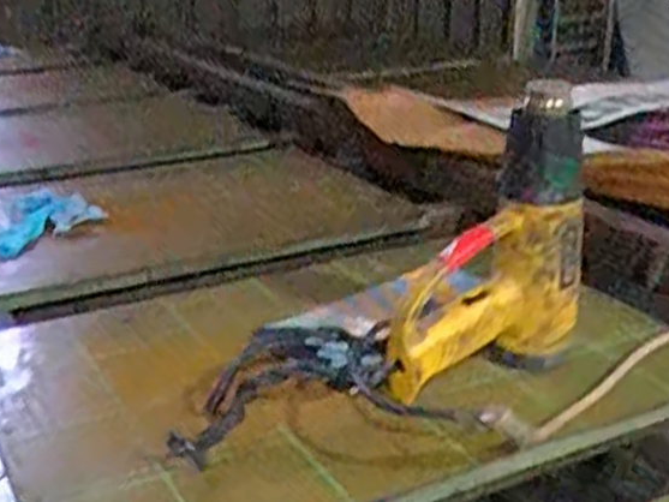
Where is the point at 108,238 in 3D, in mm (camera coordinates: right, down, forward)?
(-334, -19, 1338)

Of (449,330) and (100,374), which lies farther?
(100,374)

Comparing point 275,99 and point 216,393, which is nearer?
point 216,393

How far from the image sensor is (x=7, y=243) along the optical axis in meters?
1.15

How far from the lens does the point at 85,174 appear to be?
1477mm

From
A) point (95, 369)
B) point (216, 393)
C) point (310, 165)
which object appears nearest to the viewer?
point (216, 393)

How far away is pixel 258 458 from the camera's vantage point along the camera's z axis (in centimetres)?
71.5

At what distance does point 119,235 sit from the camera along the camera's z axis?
1371mm

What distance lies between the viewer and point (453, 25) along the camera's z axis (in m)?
1.93

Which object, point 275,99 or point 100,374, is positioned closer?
point 100,374

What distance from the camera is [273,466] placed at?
724 mm

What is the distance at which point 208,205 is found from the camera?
60.12 inches

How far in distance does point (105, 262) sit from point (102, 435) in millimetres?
580

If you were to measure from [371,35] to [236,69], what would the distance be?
32.8 centimetres

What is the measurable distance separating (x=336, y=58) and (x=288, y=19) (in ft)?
0.41

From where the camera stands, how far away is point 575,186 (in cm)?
79.5

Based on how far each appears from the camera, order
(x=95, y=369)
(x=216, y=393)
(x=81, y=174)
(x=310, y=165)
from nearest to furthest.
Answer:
(x=216, y=393) < (x=95, y=369) < (x=81, y=174) < (x=310, y=165)

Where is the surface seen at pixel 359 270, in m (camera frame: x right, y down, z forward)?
(0.033, 0.026, 1.197)

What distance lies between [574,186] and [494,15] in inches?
50.53

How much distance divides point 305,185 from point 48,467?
96.3cm

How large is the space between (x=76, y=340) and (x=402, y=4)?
1.21 m

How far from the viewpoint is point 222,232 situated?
1.53 m

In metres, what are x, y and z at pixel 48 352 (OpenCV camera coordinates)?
(-0.269, 0.095, 0.849)
